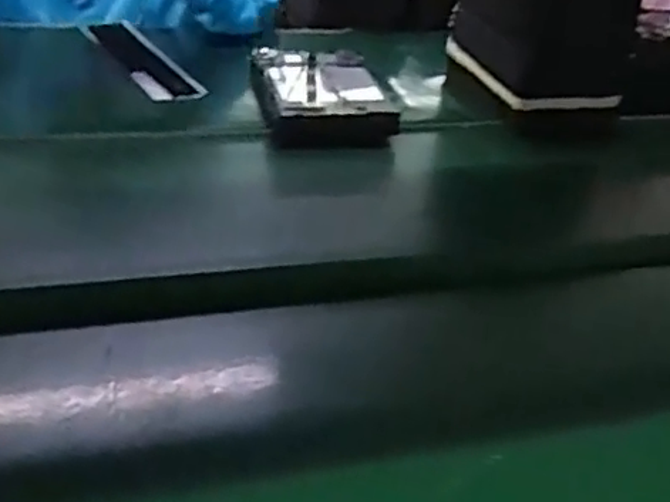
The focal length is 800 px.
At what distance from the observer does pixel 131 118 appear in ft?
4.060

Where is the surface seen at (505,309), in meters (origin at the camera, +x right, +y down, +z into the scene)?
(0.167, 0.057, 0.771)

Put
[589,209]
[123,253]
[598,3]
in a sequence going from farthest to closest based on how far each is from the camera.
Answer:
1. [589,209]
2. [123,253]
3. [598,3]

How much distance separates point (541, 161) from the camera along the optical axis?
3.352 ft

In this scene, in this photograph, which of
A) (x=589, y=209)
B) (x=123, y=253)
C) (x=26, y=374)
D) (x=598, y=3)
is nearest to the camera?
(x=26, y=374)

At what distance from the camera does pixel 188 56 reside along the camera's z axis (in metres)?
1.215

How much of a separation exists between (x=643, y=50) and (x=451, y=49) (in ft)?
0.841

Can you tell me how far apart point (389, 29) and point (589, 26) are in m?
0.456

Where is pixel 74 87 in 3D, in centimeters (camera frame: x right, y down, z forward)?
(-39.4, -24.8, 123.0)

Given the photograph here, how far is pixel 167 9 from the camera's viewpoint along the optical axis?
1.219m

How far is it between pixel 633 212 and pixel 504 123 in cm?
28.4

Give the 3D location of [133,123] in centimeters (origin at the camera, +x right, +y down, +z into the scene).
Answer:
(-31.0, -19.7, 124.3)

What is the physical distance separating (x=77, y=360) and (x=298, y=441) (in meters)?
0.196

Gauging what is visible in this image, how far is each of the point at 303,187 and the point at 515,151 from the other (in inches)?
11.14

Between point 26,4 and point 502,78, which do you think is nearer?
point 502,78

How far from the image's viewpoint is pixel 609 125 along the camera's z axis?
3.315ft

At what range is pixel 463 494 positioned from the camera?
528 mm

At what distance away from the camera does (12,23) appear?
115.0 cm

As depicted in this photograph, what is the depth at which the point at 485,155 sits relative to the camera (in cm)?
103.7

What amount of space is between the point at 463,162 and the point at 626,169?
0.261 meters

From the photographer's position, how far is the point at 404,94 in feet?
3.506

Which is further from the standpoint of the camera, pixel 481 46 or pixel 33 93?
pixel 33 93

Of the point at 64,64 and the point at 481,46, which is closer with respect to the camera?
the point at 481,46
